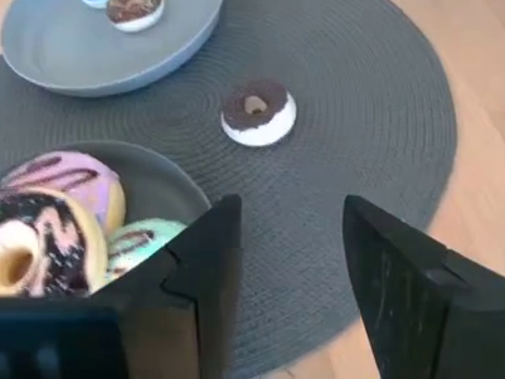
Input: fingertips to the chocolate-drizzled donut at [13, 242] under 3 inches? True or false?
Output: false
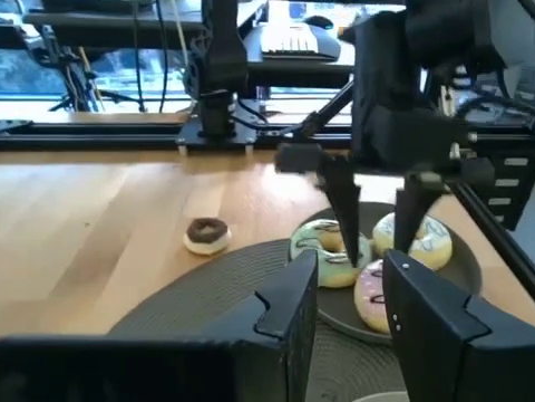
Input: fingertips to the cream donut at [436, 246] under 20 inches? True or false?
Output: true
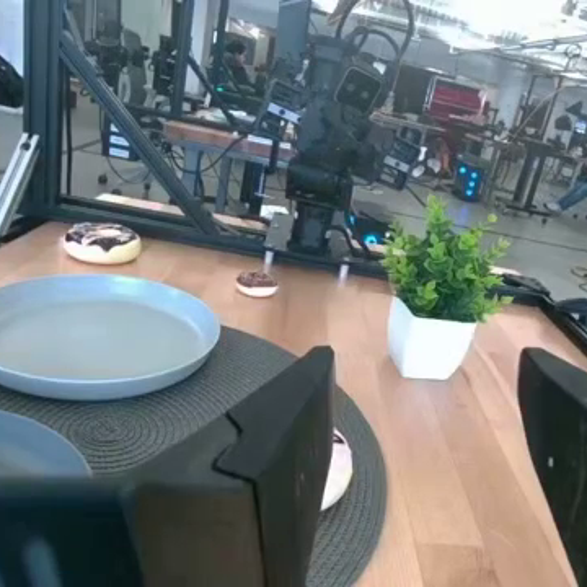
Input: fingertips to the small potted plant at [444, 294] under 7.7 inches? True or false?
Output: false
